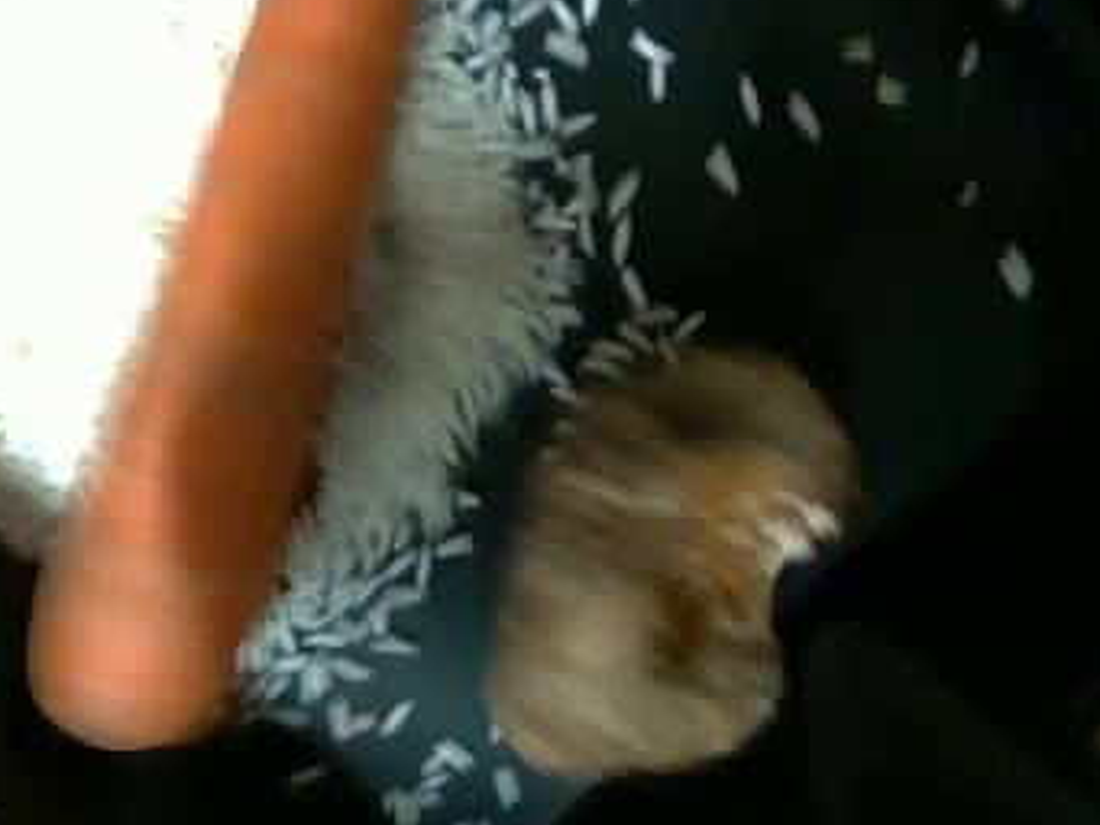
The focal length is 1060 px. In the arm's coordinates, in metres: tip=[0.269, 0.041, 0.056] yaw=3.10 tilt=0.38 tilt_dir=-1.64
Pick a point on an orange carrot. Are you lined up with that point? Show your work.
Orange carrot: at (160, 567)
Spot straight below the gripper: (392, 487)
Gap right in the picture ≈ -0.029 m
Gap up in the picture ≈ -0.003 m
Picture right, in the arm's axes = (cos(yaw), sin(yaw)) = (cos(3.10), sin(3.10)) = (-0.999, 0.042)
Picture up, in the arm's axes = (-sin(yaw), cos(yaw)) = (-0.042, -0.999)
Move = gap right * picture right + gap up * picture up = -0.029 * (-0.999, 0.042) + (-0.003) * (-0.042, -0.999) = (0.029, 0.002) m
Target = tip + move = (0.269, 0.041) + (0.029, 0.002) = (0.298, 0.043) m
Distance to move = sqrt(0.029^2 + 0.002^2) = 0.029 m
Lined up (within 0.02 m)? 0.029 >= 0.02, so no
